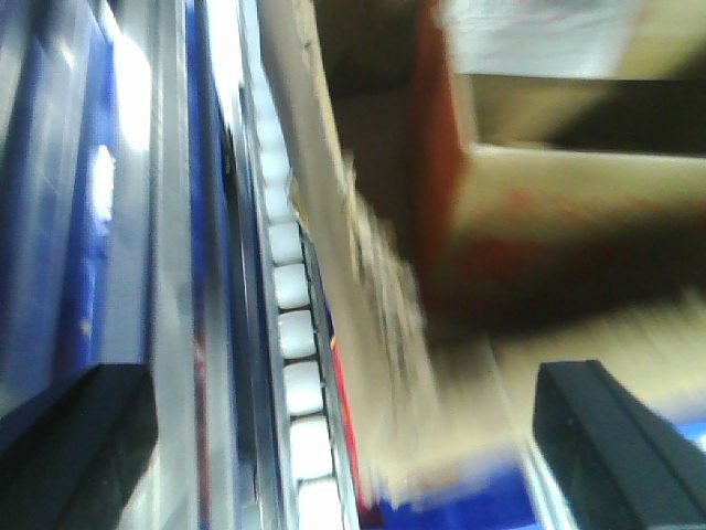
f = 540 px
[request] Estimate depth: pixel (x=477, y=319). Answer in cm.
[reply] Estimated at 33.3 centimeters.
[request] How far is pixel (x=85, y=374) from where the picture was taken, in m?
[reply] It's 0.104 meters away.
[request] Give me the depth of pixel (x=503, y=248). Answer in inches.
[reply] The camera is 10.4 inches from pixel (x=503, y=248).
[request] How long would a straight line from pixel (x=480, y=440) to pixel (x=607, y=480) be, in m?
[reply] Roughly 0.072 meters.
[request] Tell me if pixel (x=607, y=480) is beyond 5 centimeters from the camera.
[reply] yes
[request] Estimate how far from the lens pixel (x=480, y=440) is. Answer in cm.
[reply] I'd say 14.9 centimeters.
